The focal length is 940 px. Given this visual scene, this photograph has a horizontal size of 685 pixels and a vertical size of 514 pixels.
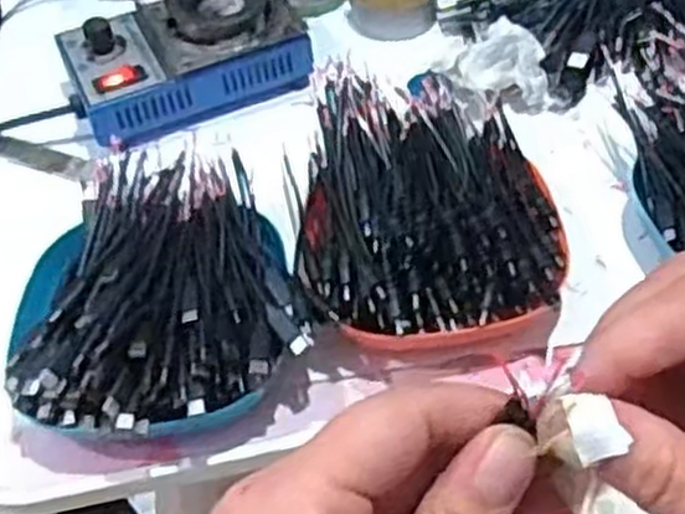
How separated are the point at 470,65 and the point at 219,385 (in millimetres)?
274

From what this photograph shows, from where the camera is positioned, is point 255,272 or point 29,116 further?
point 29,116

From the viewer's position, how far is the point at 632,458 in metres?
0.214

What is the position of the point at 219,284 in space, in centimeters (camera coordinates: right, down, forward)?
(-6.1, 1.3, 47.3)

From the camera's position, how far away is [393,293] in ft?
1.489

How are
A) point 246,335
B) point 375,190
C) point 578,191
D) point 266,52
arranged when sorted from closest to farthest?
point 246,335
point 375,190
point 578,191
point 266,52

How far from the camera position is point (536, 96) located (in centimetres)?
59.2

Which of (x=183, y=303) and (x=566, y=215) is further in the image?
(x=566, y=215)

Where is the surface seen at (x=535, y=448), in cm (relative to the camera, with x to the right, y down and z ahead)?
(4.6, 4.6, 22.4)

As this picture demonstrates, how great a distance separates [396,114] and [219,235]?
124 millimetres

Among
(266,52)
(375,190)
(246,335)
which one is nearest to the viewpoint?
(246,335)

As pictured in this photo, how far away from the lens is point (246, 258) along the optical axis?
0.486m

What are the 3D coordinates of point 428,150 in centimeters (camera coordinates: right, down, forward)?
(4.8, -5.8, 50.9)

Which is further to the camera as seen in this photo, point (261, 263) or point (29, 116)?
point (29, 116)

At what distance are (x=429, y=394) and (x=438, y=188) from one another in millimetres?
274

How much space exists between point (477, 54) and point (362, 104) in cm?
10.4

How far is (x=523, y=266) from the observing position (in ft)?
1.513

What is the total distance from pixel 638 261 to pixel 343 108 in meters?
0.187

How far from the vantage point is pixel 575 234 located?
0.531 metres

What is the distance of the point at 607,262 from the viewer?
51.5 cm

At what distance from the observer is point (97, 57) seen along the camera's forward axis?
60.6 centimetres

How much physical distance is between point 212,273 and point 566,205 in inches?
8.32

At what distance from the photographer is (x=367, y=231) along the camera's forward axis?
18.99 inches
